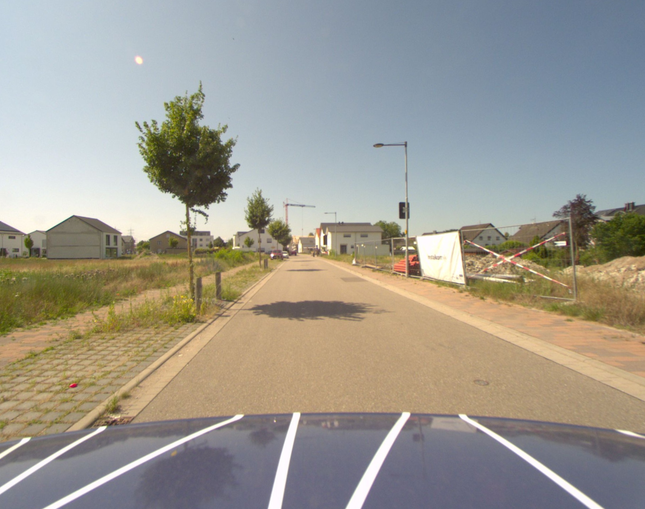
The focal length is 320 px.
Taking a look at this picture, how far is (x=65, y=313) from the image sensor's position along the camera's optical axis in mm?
7272

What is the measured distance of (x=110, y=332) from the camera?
5916mm

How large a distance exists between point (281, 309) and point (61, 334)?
5049 millimetres

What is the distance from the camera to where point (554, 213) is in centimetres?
4449

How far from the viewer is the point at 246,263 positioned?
3374 centimetres

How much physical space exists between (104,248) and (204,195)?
242 feet

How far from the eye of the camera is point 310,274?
20.2 metres

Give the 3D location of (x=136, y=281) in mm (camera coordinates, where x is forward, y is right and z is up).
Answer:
(12729, -7681, -1118)

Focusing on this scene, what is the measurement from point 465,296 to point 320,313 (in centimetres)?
510

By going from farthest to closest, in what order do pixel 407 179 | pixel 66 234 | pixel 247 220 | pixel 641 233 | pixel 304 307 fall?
pixel 66 234
pixel 641 233
pixel 247 220
pixel 407 179
pixel 304 307

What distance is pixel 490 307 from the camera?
8.68 meters

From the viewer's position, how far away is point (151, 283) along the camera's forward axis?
40.8ft

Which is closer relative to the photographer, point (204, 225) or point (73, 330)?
point (73, 330)

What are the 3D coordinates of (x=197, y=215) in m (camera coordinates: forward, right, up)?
(8.42, -3.40, 1.06)

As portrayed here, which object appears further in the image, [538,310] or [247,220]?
[247,220]

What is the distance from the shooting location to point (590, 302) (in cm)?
694

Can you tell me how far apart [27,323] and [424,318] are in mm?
8510

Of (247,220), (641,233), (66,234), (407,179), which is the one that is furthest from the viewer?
(66,234)

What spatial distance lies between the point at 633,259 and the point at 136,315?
37471mm

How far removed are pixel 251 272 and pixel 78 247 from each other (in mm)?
65657

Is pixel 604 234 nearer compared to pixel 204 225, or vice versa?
pixel 204 225

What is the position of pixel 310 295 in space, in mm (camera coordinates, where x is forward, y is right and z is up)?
(11509, -498, -1448)

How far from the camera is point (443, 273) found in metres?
12.4
